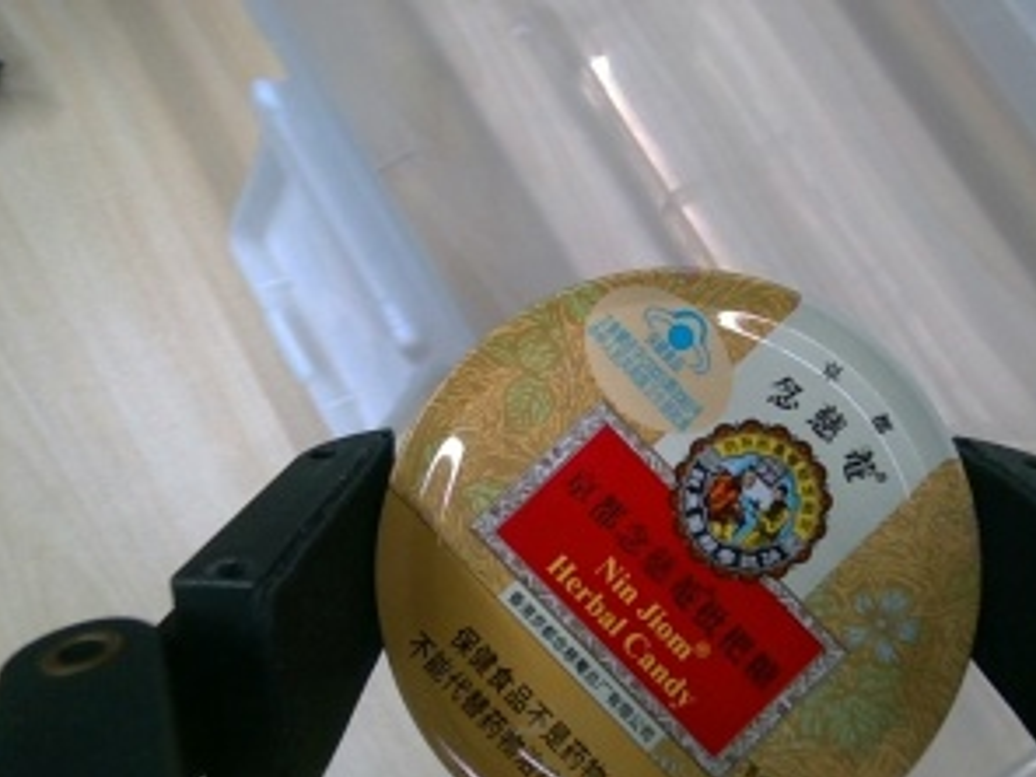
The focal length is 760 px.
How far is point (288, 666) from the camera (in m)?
0.064
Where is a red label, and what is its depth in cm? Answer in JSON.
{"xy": [701, 635], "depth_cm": 7.5}
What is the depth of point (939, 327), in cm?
24.7
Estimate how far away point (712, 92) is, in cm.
25.8
